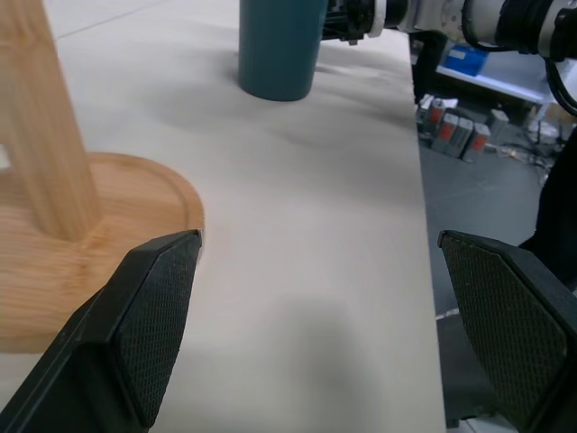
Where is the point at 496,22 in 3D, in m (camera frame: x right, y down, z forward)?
(0.191, -0.180, 0.322)

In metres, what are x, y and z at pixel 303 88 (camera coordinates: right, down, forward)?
(0.015, -0.128, 0.352)

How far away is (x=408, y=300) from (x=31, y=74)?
0.189m

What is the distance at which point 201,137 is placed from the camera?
10.72 inches

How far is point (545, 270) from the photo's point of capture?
71mm

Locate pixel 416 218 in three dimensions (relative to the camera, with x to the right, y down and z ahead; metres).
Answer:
(0.087, 0.001, 0.242)

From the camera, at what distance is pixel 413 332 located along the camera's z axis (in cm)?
17.0

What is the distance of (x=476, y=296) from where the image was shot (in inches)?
3.21

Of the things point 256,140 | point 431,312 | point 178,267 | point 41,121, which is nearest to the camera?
point 178,267

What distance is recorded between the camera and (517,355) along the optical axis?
67 millimetres

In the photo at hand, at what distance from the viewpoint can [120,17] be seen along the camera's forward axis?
1.509ft

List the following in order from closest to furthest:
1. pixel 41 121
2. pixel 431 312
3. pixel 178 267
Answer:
pixel 178 267 < pixel 41 121 < pixel 431 312

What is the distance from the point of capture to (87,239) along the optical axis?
0.548ft

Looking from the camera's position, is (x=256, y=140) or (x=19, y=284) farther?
(x=256, y=140)

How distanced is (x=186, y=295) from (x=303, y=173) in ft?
0.594

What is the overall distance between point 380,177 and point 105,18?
16.35 inches

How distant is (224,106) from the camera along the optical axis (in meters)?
0.319

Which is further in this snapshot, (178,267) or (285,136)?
(285,136)

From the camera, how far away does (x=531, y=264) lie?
2.85 inches

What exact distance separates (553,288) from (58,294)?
0.166 metres

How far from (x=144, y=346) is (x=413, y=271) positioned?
169 mm

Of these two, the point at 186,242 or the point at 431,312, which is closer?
the point at 186,242

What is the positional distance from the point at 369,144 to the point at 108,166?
205 mm
